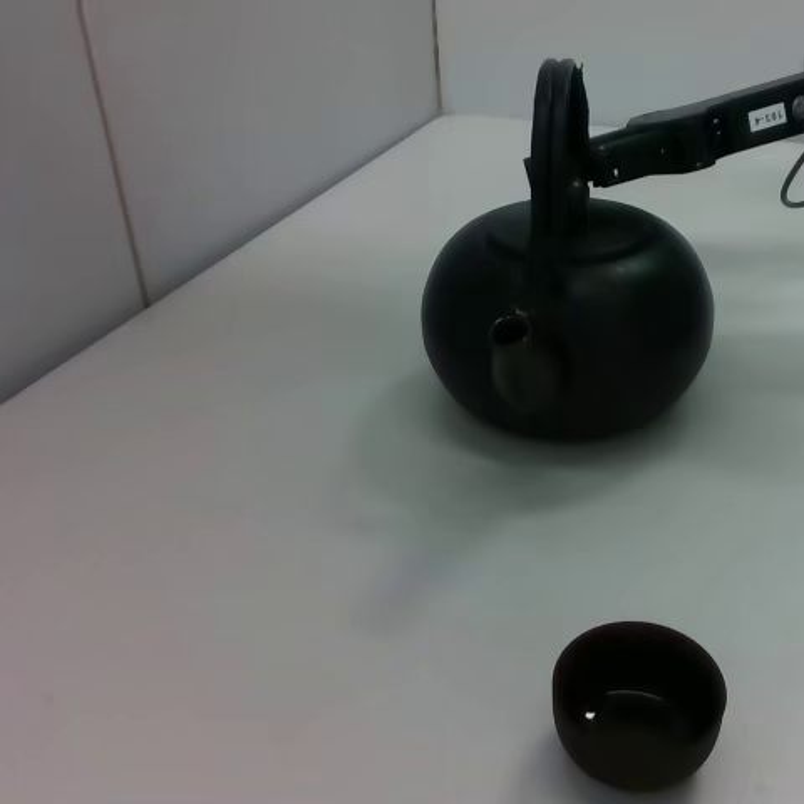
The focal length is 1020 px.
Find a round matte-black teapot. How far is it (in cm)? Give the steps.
Pixel: (566, 310)
Opposite edges: (481, 216), (709, 341)
Size in the image = √((709 - 481)² + (341 - 216)²) = 260 px
True size ≈ 11.7 cm
Depth = focal length × true size / size in the image = 1020 × 11.7 / 260 = 45.9 cm
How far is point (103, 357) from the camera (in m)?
0.54
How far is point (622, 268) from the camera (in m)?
0.43
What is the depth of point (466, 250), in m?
0.46
